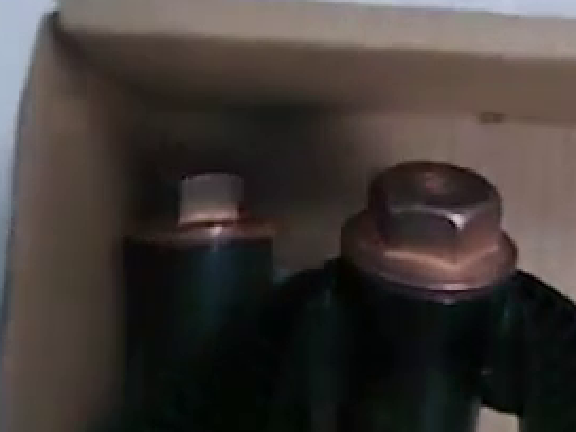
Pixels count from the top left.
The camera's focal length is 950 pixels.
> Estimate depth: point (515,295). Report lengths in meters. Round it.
0.12
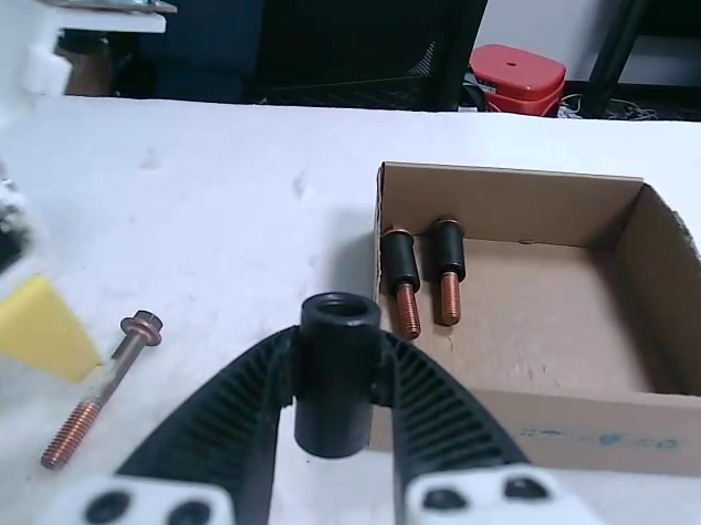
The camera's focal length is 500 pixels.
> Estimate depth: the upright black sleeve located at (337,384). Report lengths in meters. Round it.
0.12
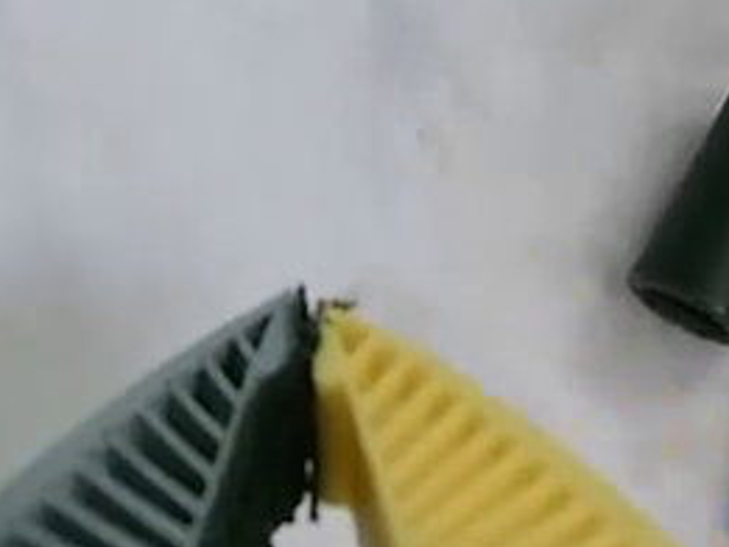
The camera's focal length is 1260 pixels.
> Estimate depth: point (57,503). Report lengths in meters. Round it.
0.10
